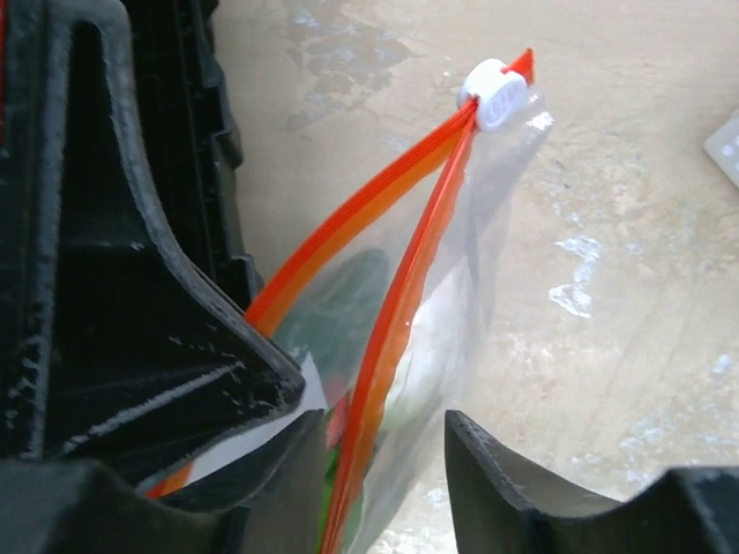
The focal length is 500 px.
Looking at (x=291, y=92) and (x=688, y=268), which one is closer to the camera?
(x=688, y=268)

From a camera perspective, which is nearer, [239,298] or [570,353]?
[239,298]

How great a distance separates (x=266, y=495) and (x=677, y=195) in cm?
38.8

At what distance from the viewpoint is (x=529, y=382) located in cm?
34.7

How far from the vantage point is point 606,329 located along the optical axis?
349 mm

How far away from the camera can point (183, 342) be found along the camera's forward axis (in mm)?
113

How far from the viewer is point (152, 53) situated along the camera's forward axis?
29.9 cm

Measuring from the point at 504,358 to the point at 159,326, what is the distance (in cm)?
28.5

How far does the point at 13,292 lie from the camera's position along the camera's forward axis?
0.224 feet

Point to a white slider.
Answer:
(495,91)

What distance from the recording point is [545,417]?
0.34m

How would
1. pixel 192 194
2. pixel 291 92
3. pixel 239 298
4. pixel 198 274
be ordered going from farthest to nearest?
pixel 291 92, pixel 192 194, pixel 239 298, pixel 198 274

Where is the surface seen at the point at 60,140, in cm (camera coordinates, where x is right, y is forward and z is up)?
(-4.1, 6.9, 1.8)

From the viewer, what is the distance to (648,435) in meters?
0.33

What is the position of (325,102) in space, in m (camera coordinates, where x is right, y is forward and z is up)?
(-0.034, 0.396, 0.137)

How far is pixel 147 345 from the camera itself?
107 mm

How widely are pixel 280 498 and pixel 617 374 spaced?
1.066 ft

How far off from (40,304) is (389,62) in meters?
0.37
